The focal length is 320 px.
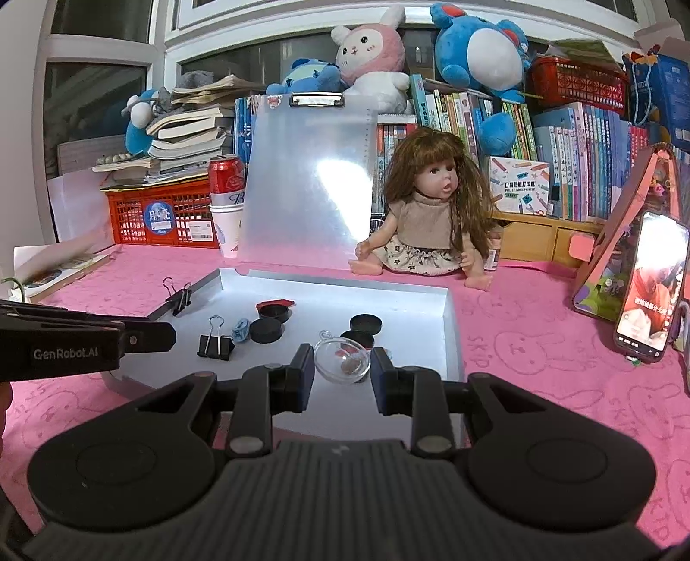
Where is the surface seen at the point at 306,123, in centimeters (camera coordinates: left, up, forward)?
(6.3, 27.1, 53.0)

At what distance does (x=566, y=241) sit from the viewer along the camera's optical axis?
1.554ft

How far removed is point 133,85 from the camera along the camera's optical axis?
2.210 ft

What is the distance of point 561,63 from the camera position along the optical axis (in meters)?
0.40

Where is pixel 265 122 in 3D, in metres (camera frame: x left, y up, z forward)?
(0.140, 0.281, 0.535)

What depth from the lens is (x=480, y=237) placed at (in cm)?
45.3

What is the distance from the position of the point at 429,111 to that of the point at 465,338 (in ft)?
1.37

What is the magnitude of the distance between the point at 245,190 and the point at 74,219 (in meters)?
0.47

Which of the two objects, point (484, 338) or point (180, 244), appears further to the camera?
point (180, 244)

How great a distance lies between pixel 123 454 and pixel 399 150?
0.47 metres

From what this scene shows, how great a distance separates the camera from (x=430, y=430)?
0.200ft

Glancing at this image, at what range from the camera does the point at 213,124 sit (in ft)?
1.73

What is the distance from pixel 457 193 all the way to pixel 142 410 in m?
0.47

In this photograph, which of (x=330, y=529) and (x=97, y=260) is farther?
(x=97, y=260)

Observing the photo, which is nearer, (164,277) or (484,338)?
(484,338)

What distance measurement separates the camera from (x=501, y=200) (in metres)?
0.50

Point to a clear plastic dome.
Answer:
[340,368]

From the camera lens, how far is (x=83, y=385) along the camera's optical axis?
22.7 cm
